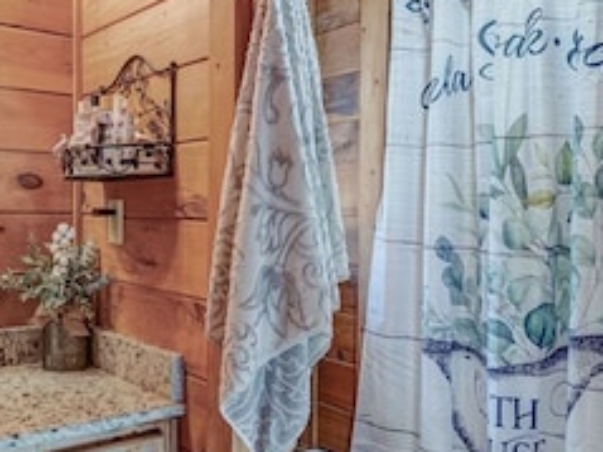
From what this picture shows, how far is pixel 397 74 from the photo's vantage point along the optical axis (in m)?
2.21

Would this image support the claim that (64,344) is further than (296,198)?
Yes

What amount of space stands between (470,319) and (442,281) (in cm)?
14

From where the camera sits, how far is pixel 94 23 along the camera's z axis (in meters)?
1.75

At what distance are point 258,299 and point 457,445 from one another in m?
1.12

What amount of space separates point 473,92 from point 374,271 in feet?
2.11

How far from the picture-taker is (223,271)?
4.18 ft

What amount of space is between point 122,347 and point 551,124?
1.30 metres

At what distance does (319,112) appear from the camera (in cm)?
132

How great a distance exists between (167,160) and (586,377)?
1166 millimetres

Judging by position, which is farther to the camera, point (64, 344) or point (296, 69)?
point (64, 344)

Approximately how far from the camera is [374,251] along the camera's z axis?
7.38ft

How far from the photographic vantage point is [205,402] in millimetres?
1387

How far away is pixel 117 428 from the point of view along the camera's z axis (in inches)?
51.9

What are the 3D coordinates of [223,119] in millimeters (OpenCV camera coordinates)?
(-176, -224, 1332)

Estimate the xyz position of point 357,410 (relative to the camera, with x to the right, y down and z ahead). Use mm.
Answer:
(162, 626, 2256)

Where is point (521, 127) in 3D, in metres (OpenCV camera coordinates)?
(0.58, -0.28, 1.92)

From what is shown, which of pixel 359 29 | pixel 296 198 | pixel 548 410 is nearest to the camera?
pixel 296 198

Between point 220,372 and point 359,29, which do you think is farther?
point 359,29

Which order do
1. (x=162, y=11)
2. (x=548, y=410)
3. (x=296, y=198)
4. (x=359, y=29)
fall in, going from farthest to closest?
1. (x=359, y=29)
2. (x=548, y=410)
3. (x=162, y=11)
4. (x=296, y=198)

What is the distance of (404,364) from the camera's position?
85.3 inches

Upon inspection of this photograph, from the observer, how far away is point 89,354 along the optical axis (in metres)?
1.70

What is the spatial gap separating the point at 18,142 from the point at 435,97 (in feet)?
4.25
